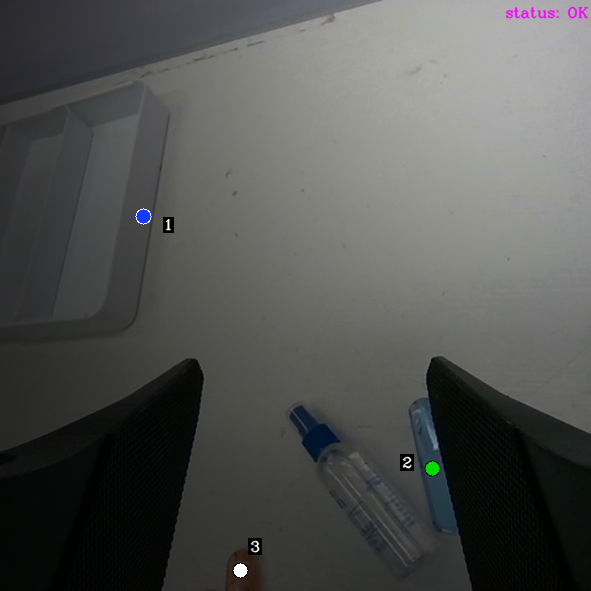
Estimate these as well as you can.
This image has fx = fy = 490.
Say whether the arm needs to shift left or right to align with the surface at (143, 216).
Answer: left
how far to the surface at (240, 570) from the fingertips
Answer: approximately 10.0 in
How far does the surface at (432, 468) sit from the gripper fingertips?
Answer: approximately 7.9 in
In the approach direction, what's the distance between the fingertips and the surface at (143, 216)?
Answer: approximately 11.5 in
